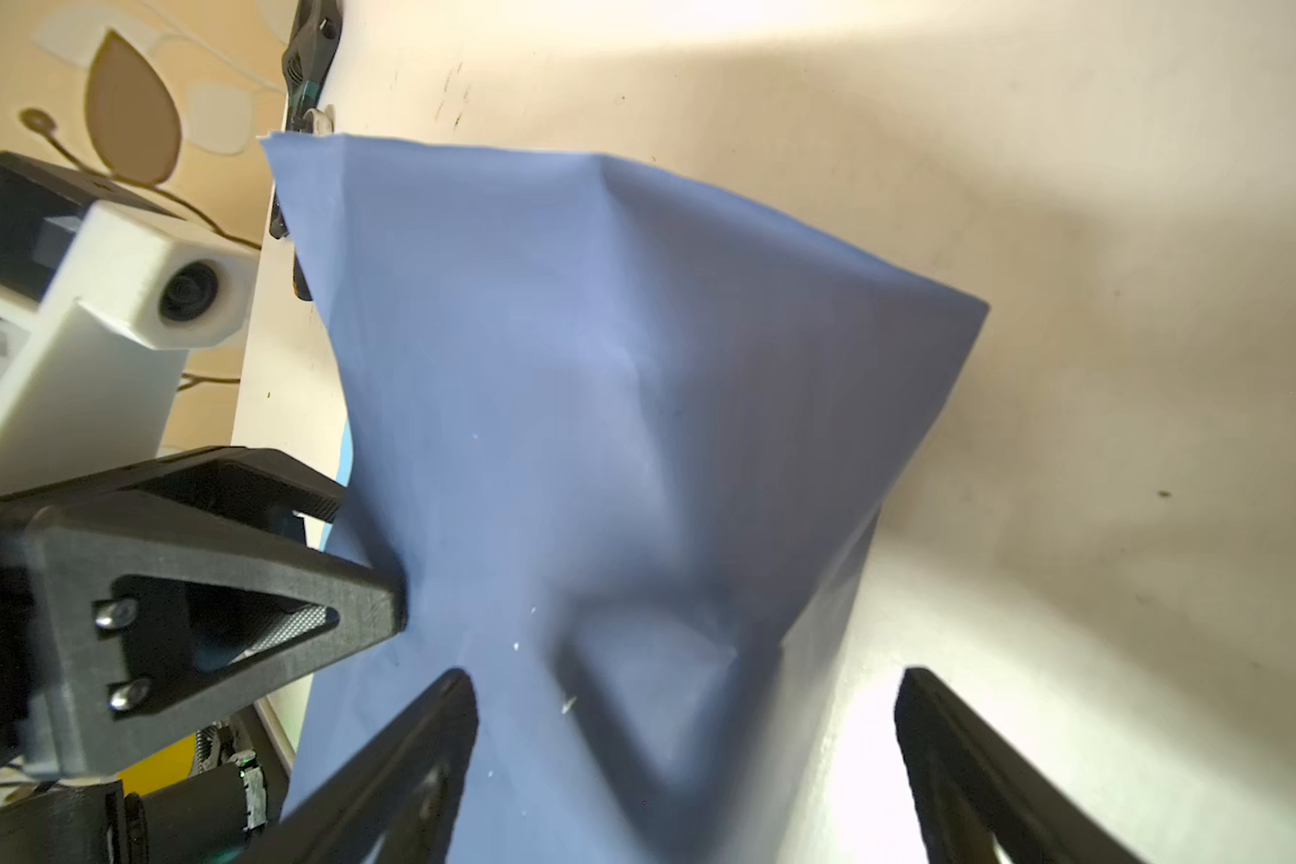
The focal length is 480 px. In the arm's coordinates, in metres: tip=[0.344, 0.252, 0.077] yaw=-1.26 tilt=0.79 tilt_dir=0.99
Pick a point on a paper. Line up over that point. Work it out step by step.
Paper: at (543, 292)
Going straight down, the gripper lands at: (798, 615)
Error right in the image ≈ -0.018 m
Error up in the image ≈ 0.073 m
Image right, in the arm's axes = (cos(yaw), sin(yaw)) = (cos(-1.26), sin(-1.26)) = (0.306, -0.952)
Image up, in the arm's axes = (-sin(yaw), cos(yaw)) = (0.952, 0.306)
Move = error right × image right + error up × image up = -0.018 × (0.306, -0.952) + 0.073 × (0.952, 0.306) = (0.064, 0.039) m
Goal = tip + move = (0.344, 0.252) + (0.064, 0.039) = (0.408, 0.291) m
Length of the move = √(0.064² + 0.039²) = 0.075 m
Lined up already (within 0.02 m)? 0.075 ≥ 0.02, so no
